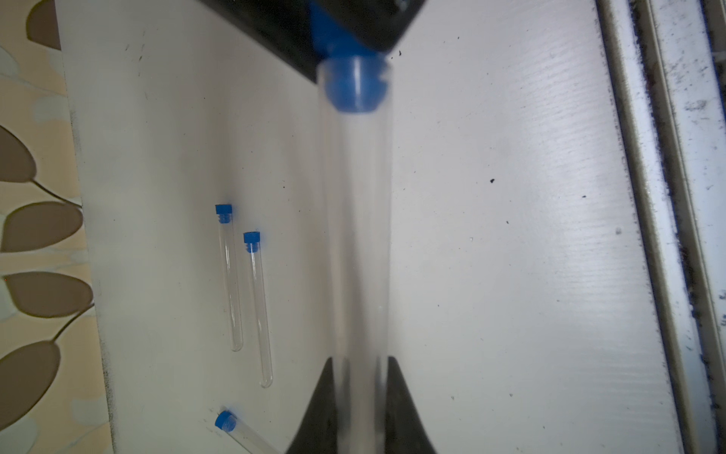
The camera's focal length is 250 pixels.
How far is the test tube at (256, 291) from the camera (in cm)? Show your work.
Real size: about 16.6 cm
Edge pixels: (251, 231), (265, 388)
Size in the image = sqrt((265 - 251)^2 + (388 - 231)^2) = 158 px
Distance = focal length * real size / size in the image = 250 * 16.6 / 158 = 26.3 cm
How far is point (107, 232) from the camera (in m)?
0.41
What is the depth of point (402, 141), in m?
0.22
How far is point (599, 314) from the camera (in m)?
0.17
